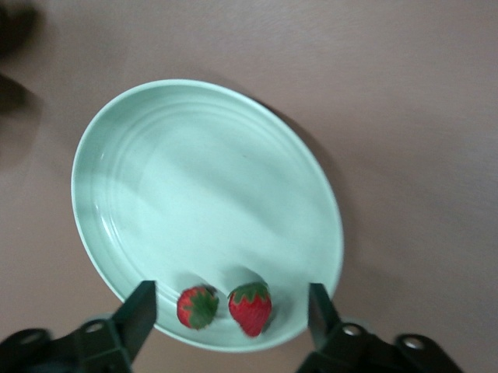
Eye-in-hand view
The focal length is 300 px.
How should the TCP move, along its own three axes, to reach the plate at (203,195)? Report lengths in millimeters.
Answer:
left 24 millimetres / up 53 millimetres / forward 59 millimetres
